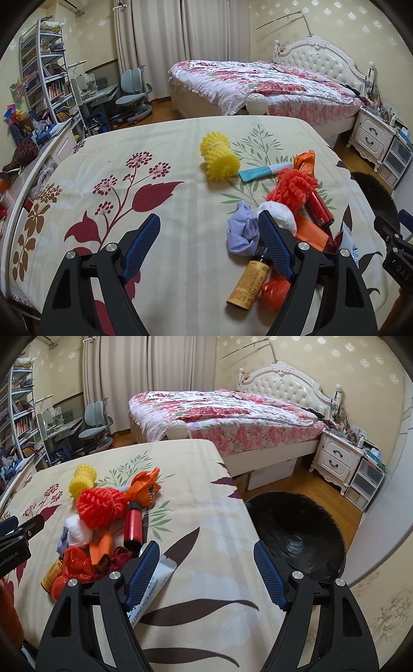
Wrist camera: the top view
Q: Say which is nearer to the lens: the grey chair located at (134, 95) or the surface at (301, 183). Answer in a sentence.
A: For the grey chair located at (134, 95) versus the surface at (301, 183), closer to the camera is the surface at (301, 183).
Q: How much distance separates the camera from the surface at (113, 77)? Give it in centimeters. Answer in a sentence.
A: From the lens, the surface at (113, 77) is about 196.6 centimeters away.
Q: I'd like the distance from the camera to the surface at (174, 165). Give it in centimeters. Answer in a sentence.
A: From the viewpoint of this photo, the surface at (174, 165) is 27.3 centimeters away.
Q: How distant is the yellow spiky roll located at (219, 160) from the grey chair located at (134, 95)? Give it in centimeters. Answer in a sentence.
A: In the real scene, the grey chair located at (134, 95) and the yellow spiky roll located at (219, 160) are separated by 232.1 centimeters, point to point.
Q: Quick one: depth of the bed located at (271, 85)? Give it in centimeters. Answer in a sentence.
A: The depth of the bed located at (271, 85) is 65.5 centimeters.
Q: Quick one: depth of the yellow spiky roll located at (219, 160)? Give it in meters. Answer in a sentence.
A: The distance from the camera to the yellow spiky roll located at (219, 160) is 0.215 meters.
